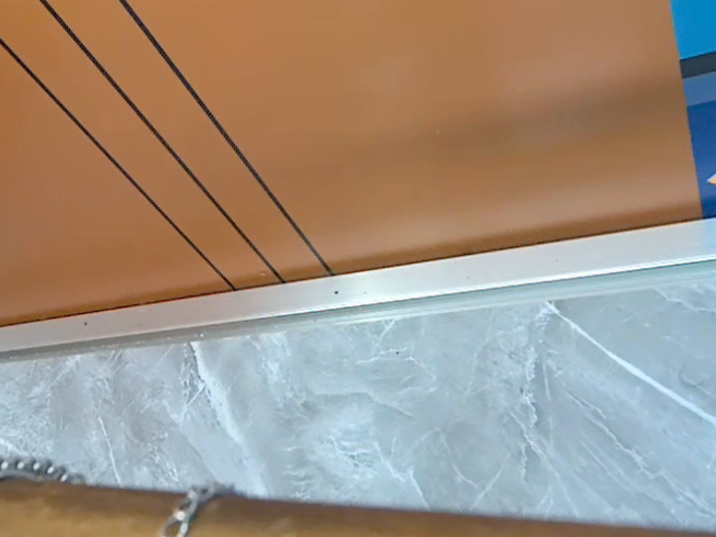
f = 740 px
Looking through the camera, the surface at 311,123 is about 35.8 cm away.
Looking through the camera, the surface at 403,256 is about 43.9 cm away.
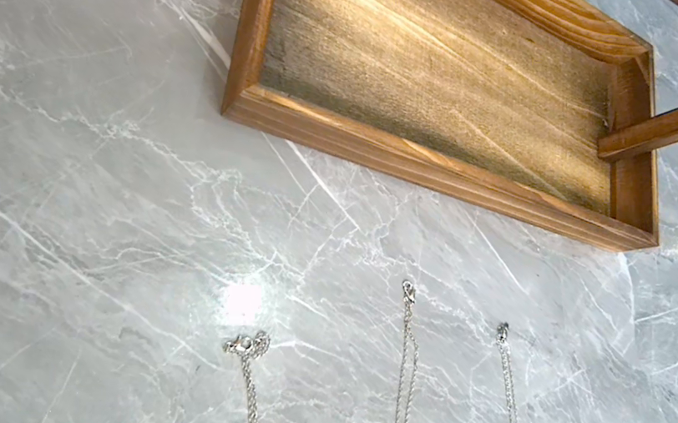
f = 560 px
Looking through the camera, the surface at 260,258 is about 28.3 cm away.
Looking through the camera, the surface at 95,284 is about 24.8 cm away.
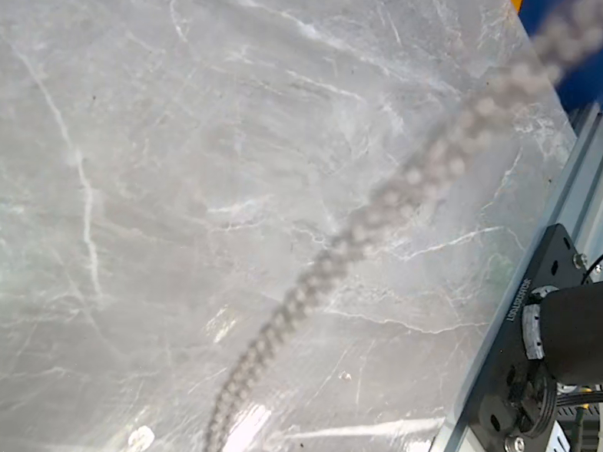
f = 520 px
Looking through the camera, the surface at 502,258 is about 35.8 cm away.
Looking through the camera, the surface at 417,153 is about 32.7 cm away.
